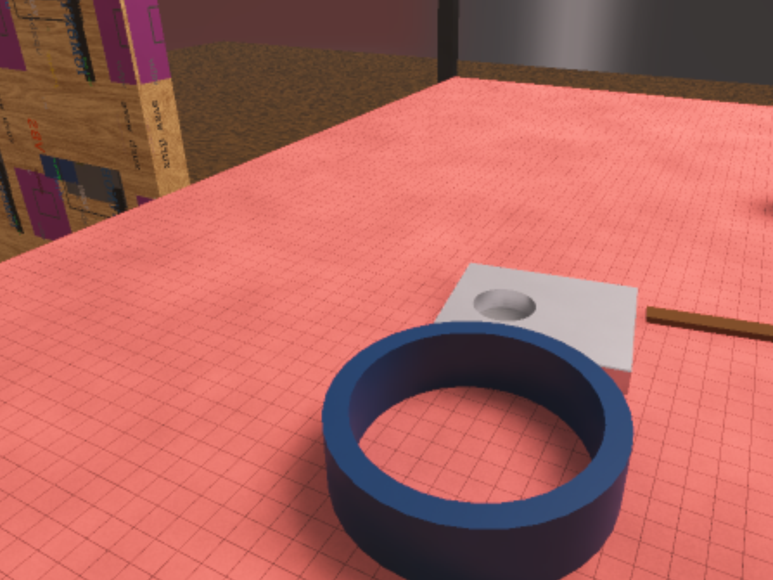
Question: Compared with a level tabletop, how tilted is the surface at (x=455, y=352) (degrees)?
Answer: 90

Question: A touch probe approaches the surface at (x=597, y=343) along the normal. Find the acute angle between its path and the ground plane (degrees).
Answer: 90

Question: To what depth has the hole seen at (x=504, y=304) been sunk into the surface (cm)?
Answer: 1.0

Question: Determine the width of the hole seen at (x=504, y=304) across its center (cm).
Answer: 2.7

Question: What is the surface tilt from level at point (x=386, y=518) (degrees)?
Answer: 90

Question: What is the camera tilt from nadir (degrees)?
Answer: 61

